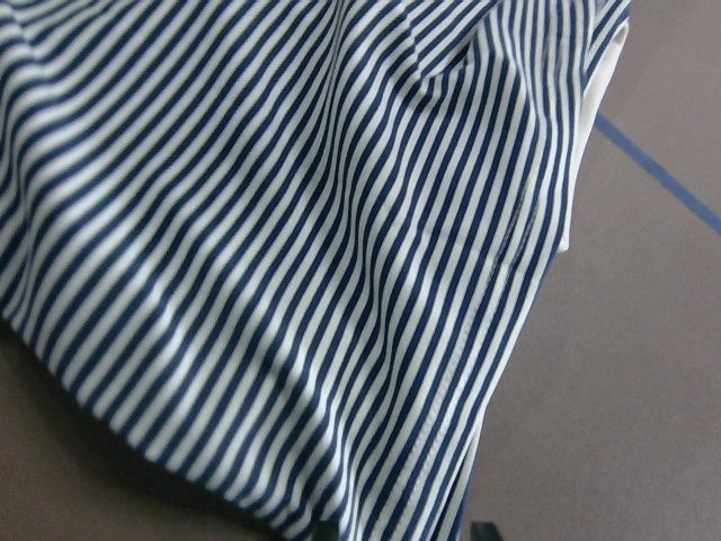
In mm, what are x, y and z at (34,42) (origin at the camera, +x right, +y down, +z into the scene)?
(-111, -77, 175)

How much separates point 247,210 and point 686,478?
0.210 meters

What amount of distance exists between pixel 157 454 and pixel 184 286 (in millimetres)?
52

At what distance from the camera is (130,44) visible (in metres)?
0.188

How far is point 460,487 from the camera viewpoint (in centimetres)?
17.8

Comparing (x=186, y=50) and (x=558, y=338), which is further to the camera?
(x=558, y=338)

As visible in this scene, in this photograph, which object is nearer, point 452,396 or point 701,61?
point 452,396

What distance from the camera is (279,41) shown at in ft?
0.687

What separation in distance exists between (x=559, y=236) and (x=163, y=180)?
0.147 meters

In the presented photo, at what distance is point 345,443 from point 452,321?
5.5cm

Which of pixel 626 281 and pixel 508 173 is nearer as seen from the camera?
pixel 508 173

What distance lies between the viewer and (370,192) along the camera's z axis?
0.191 m

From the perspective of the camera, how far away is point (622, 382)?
0.733 feet

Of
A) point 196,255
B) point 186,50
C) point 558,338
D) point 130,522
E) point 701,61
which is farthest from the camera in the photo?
point 701,61

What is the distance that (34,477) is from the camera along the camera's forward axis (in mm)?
148

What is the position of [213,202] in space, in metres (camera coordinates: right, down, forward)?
(-0.052, -0.023, 0.184)

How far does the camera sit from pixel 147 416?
154 mm

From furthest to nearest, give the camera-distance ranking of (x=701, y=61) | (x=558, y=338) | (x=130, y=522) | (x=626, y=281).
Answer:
(x=701, y=61) > (x=626, y=281) > (x=558, y=338) > (x=130, y=522)

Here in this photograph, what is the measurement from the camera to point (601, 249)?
0.244 m

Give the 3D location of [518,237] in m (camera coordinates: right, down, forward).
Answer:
(0.059, -0.012, 0.197)

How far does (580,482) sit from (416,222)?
0.392 feet

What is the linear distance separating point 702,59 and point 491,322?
0.854 ft

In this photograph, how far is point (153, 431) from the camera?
0.154 metres
